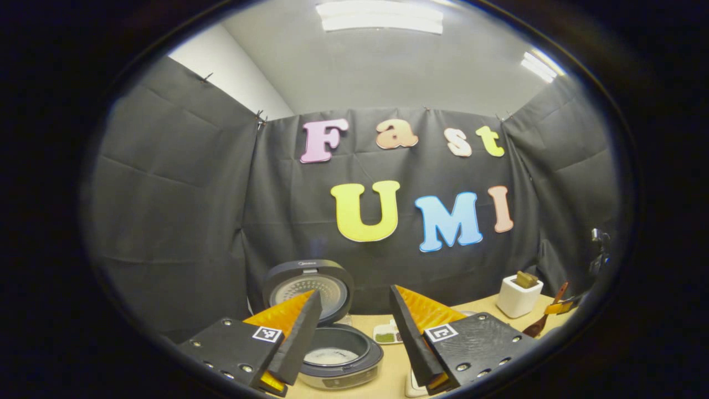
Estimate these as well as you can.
Query: What's the camera depth reading for the spot at x=431, y=155? I need it in centimetres. Digits only.
Result: 93.9
Query: What's the camera depth reading for the spot at x=285, y=184? I need it in centimetres. Digits only.
Result: 95.3
Query: What's the camera depth reading for the spot at x=412, y=106? I need it in centimetres. Digits only.
Result: 244.8
Query: What's the camera depth reading for the spot at x=424, y=91? I need it in centimetres. Digits only.
Result: 205.1
Query: What's the camera depth reading for the spot at x=433, y=209? I need it in centimetres. Digits only.
Result: 84.8
Query: What's the camera depth reading for the spot at x=365, y=124? I need it in centimetres. Digits only.
Result: 105.3
Query: Estimate the true distance between the spot at x=365, y=124 and the spot at x=285, y=184. I need it in centimetres. Digits only.
Result: 66.1
